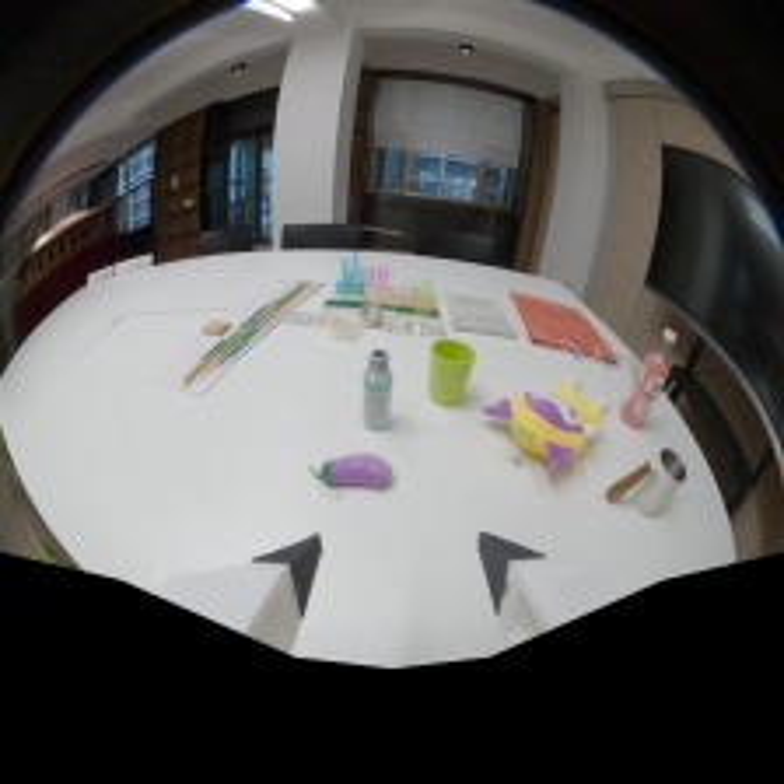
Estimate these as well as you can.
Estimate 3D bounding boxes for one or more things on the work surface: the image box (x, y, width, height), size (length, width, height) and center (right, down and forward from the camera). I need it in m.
- purple eggplant toy: [308, 455, 84, 35]; [0.095, 0.027, 0.033]; [-0.049, 0.101, 0.362] m

